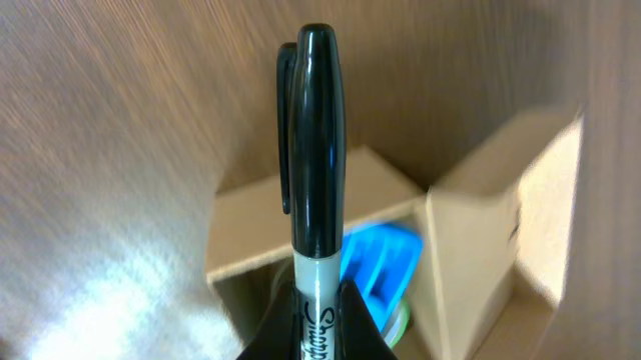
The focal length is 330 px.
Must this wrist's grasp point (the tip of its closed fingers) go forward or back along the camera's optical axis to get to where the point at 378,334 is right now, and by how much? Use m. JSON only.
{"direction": "back", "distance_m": 0.032}

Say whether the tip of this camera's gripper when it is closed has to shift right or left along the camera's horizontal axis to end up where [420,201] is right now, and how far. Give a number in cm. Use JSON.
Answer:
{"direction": "right", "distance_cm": 5.9}

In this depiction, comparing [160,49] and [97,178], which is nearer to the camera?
[160,49]

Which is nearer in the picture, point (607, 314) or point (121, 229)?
point (121, 229)

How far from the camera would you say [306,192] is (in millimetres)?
74

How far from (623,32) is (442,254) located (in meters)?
0.284

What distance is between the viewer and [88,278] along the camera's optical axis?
0.269 meters

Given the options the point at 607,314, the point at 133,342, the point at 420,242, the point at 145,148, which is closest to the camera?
the point at 420,242

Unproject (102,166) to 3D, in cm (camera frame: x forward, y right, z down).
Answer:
(23.8, -16.2, -1.1)

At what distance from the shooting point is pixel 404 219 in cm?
21.0

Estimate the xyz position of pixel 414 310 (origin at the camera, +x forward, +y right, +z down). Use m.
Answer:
(0.298, 0.085, 0.120)

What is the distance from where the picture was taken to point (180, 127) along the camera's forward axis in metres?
0.240

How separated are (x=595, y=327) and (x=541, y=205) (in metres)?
0.347

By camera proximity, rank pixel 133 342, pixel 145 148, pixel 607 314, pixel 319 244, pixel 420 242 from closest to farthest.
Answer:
1. pixel 319 244
2. pixel 420 242
3. pixel 145 148
4. pixel 133 342
5. pixel 607 314

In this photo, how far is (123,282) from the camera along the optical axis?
10.91 inches

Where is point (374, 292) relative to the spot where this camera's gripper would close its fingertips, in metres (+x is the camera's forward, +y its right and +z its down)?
(0.120, 0.036, 0.041)

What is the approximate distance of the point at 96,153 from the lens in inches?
9.22

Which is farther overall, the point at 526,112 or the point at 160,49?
the point at 526,112

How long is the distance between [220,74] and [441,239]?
0.189 metres

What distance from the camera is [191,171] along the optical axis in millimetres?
254

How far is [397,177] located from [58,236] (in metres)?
0.262

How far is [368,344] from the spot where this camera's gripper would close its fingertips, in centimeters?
3.7

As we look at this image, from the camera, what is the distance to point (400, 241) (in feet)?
0.676

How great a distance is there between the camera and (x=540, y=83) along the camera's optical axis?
0.297 metres

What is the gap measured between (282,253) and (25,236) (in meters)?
0.215

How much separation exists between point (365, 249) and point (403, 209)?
1.39 inches

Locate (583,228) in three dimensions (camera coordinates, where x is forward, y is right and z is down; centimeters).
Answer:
(38.5, 31.4, 5.7)
